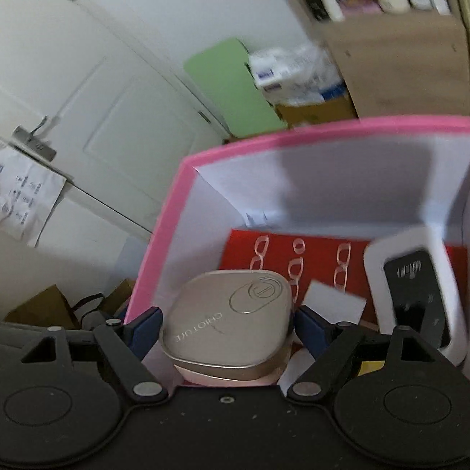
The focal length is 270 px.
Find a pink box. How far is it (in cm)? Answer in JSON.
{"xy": [165, 231], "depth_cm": 19.1}
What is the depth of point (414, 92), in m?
0.59
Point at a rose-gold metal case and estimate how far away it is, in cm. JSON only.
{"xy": [230, 320], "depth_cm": 12.3}
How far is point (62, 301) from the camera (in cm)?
82.0
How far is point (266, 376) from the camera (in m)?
0.11
